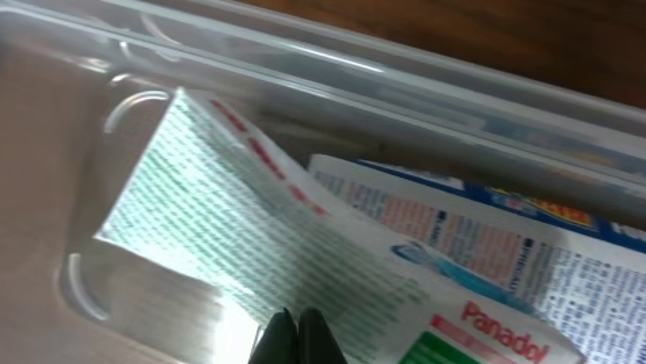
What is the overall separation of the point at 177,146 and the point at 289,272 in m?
0.045

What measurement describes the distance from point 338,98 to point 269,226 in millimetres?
74

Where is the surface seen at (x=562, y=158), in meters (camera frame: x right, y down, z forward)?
(0.083, -0.008, 0.157)

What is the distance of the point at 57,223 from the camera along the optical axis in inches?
7.35

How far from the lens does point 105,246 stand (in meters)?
0.184

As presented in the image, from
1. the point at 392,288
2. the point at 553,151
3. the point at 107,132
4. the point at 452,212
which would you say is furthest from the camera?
the point at 107,132

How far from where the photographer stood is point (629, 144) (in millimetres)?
151

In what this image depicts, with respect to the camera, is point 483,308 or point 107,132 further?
point 107,132

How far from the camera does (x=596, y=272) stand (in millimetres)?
131

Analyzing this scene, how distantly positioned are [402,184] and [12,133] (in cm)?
17.3

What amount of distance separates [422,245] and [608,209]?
0.071m

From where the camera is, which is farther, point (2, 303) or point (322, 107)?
point (2, 303)

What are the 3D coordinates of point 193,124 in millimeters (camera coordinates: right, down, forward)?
(-35, -16, 117)

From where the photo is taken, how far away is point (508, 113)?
0.503 ft

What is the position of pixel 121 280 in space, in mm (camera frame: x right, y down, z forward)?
(-87, 42, 183)

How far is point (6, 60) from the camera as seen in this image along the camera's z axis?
18.7cm

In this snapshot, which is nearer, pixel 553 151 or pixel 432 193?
pixel 432 193

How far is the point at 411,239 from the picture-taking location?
130 mm

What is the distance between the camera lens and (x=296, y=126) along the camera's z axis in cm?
17.0

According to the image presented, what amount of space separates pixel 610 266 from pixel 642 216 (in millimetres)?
35

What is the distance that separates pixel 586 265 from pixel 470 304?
1.70 inches

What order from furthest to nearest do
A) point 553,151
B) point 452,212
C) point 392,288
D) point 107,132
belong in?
1. point 107,132
2. point 553,151
3. point 452,212
4. point 392,288

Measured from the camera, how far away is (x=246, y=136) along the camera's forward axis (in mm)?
119
